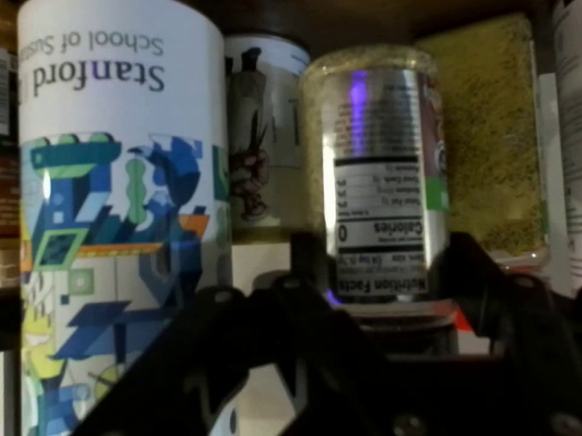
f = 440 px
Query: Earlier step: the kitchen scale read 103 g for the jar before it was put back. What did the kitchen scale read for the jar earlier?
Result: The scale read 103 g.
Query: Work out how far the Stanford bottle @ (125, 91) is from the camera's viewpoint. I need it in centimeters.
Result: Approximately 14.4 centimetres
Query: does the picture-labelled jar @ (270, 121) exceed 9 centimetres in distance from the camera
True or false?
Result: True
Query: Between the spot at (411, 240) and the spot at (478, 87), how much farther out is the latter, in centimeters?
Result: Approximately 6.1 centimetres
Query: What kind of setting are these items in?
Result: They are packed close together in what looks like a shelf or storage space for containers.
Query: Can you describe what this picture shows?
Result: A dark gripper is at a spice jar with a nutrition label, which appears upside down among other containers, including a large white one with a colorful design.
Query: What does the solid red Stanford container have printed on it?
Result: It's white, with a colorful geometric design.
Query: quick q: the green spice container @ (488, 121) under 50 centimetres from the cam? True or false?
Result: True
